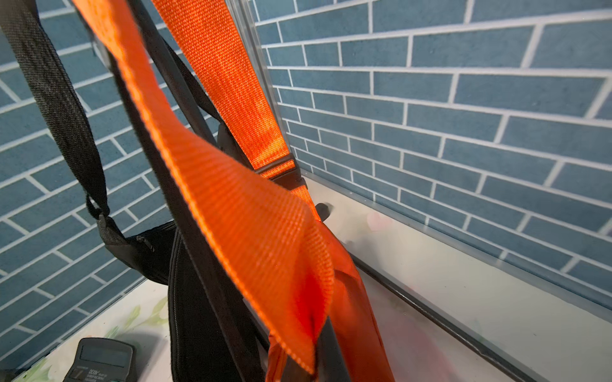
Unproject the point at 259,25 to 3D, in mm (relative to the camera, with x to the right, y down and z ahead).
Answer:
(-106, -345, 460)

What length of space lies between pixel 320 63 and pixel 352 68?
0.072m

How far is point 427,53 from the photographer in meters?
0.276

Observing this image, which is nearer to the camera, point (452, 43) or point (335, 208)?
point (452, 43)

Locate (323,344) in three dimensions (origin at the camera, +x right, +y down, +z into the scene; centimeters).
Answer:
(0.4, 4.3, 6.7)

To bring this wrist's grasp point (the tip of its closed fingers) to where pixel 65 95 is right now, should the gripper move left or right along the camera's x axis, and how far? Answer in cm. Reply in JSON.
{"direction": "left", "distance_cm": 20.5}

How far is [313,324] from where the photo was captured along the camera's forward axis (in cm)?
7.0

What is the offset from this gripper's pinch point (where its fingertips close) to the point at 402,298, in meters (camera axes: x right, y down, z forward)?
(0.143, 0.093, 0.235)

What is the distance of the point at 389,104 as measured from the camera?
0.353 m

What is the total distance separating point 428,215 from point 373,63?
0.277 m

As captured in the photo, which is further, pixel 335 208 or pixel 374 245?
pixel 335 208

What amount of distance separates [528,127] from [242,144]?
31.7 cm

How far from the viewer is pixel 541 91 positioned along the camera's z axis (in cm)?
22.4

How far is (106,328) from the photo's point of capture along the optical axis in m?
0.404

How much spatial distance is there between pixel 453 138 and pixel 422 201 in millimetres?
134

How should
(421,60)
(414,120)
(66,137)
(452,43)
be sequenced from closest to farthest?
(66,137) < (452,43) < (421,60) < (414,120)

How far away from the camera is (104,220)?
229mm

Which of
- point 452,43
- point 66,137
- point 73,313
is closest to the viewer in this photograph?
point 66,137

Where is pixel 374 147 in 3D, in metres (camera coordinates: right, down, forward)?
(0.129, -0.092, 0.422)

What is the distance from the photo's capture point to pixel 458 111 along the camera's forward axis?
0.288 m

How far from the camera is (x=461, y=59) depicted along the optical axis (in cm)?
25.6

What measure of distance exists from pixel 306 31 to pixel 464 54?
0.261m

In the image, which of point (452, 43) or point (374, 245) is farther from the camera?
point (374, 245)

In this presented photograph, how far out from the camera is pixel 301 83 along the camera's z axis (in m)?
0.468

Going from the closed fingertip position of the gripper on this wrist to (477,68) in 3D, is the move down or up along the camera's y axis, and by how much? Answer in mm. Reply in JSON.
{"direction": "up", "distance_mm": 192}

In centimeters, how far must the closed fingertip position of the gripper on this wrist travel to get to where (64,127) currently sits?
25.6

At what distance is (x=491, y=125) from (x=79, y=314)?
31.86 inches
